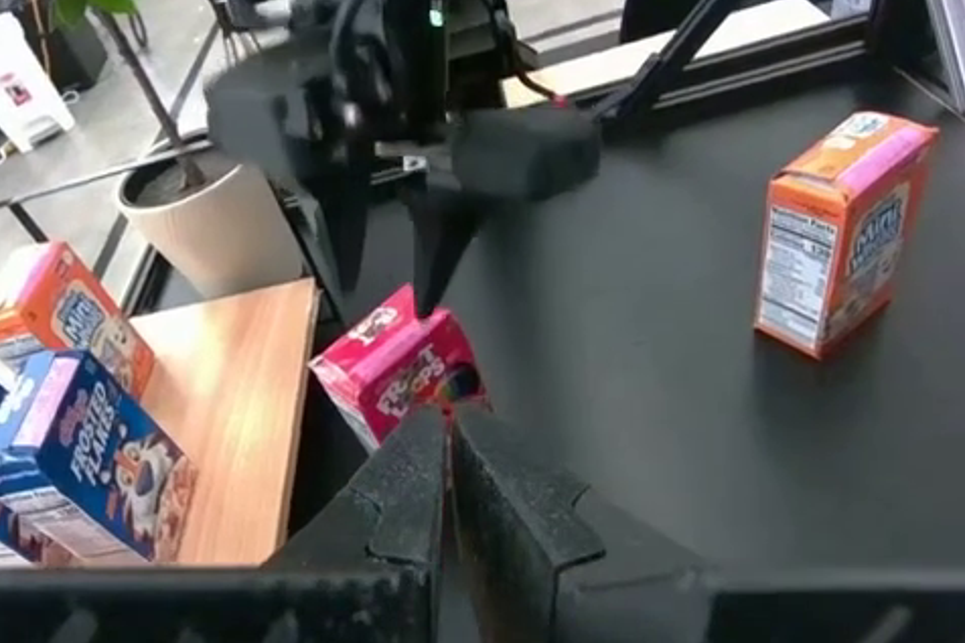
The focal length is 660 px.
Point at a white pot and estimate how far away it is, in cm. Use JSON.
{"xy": [221, 236], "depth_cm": 52.1}
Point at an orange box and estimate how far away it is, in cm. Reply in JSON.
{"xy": [848, 189], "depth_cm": 31.8}
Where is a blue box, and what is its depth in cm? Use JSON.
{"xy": [86, 469], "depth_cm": 33.0}
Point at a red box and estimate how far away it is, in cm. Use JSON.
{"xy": [396, 364], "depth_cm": 33.6}
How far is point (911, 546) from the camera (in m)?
0.31
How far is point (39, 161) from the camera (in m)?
3.50
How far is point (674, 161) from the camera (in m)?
0.56
